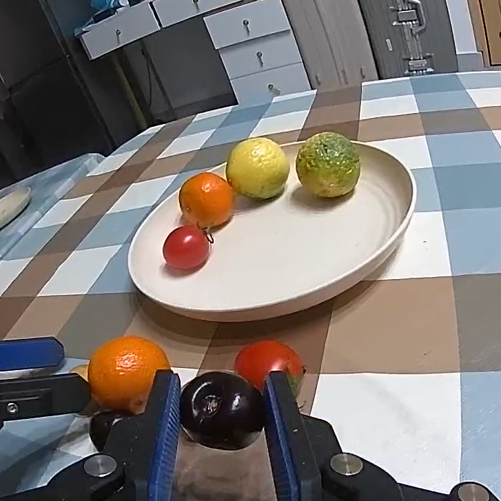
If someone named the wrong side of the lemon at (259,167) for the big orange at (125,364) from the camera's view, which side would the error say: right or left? Right.
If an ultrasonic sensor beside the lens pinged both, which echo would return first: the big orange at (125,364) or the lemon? The big orange.
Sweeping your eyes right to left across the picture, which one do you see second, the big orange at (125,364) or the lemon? The big orange.
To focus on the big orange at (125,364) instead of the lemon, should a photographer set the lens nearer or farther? Nearer.
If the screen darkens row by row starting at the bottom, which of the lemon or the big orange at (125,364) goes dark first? The big orange.
